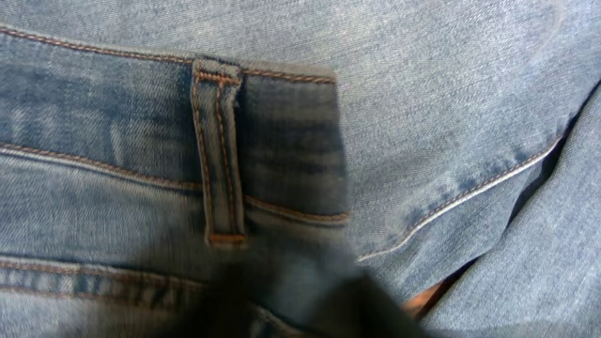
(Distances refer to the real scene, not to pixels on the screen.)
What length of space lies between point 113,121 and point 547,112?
0.630 feet

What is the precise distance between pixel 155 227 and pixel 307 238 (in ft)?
0.19

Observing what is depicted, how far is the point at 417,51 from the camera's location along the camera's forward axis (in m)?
0.13

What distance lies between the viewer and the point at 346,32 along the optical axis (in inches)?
5.06

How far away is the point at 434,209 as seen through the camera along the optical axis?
134mm

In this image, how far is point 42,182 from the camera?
0.360 feet

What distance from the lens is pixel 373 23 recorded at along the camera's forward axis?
13.0 centimetres

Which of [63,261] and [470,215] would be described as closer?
[63,261]

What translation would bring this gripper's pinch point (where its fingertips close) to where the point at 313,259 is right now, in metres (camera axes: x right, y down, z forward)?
(0.005, 0.002, 0.025)

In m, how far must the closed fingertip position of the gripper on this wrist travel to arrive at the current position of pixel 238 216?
0.04

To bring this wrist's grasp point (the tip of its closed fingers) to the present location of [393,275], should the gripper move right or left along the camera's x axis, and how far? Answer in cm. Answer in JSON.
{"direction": "right", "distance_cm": 4.0}

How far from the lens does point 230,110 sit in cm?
11.8

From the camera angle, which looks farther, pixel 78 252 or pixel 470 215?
pixel 470 215

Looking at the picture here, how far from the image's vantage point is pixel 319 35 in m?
0.13

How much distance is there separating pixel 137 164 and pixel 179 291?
51 millimetres

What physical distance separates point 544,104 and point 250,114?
13.9cm

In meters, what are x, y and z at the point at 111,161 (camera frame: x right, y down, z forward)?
(-0.072, -0.003, 0.114)

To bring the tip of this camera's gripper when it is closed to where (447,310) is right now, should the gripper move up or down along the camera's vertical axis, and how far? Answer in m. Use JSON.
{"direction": "down", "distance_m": 0.029}

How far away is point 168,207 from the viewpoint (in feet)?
0.38

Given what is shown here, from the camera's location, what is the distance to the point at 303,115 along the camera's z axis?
124 mm

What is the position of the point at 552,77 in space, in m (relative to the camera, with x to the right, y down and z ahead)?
(0.121, -0.045, 0.146)

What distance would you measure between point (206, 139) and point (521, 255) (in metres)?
0.15

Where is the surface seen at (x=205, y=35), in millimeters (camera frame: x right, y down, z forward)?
(-38, -54, 121)

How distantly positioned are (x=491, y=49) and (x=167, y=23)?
142mm
